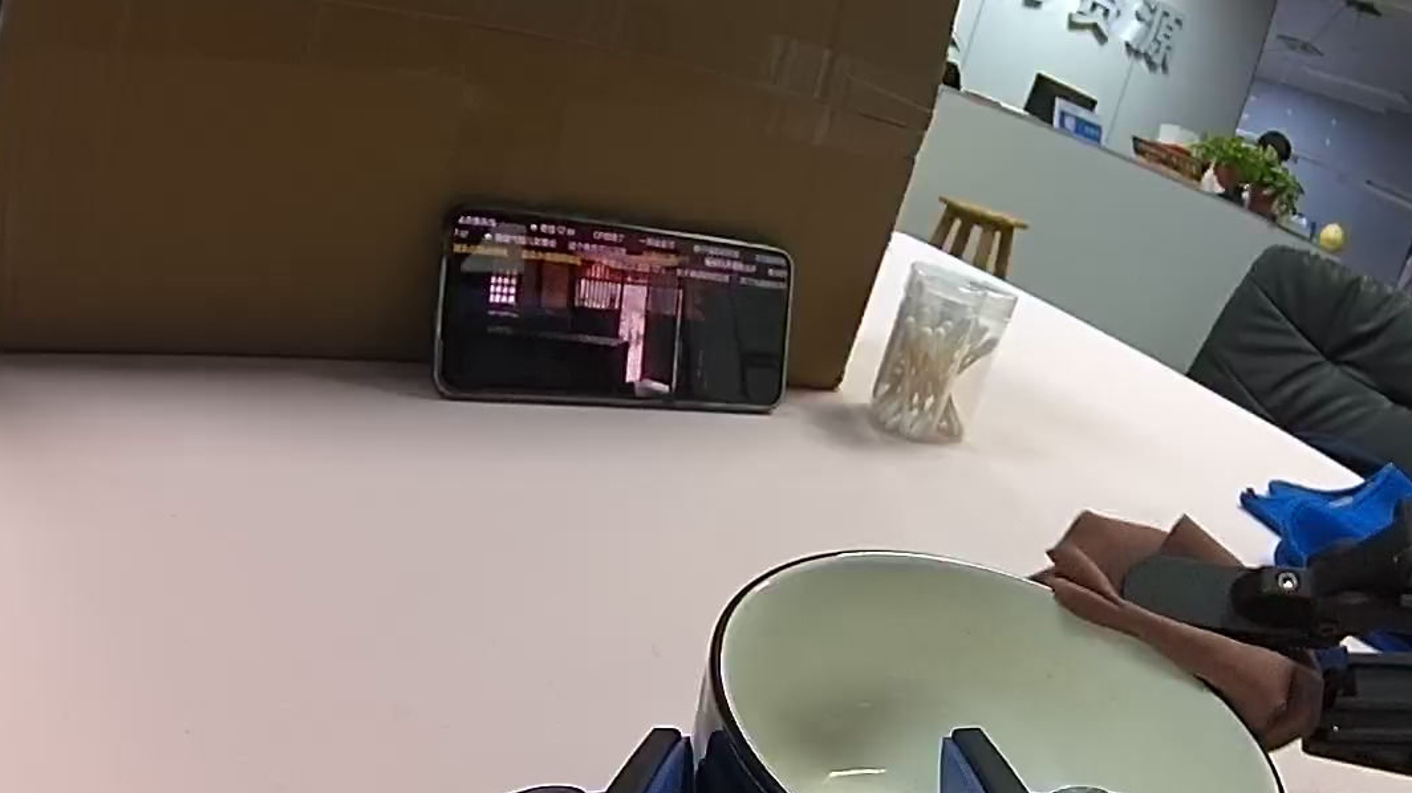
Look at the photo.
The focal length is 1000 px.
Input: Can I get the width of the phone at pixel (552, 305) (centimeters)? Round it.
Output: About 7 centimeters.
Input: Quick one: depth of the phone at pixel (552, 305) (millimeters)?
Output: It's about 355 millimeters away.
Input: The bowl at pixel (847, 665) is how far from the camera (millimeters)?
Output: I'd say 182 millimeters.
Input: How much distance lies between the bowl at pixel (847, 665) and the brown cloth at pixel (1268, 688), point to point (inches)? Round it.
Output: I get 4 inches.
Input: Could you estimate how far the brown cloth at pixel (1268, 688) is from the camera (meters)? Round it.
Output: The camera is 0.20 meters from the brown cloth at pixel (1268, 688).
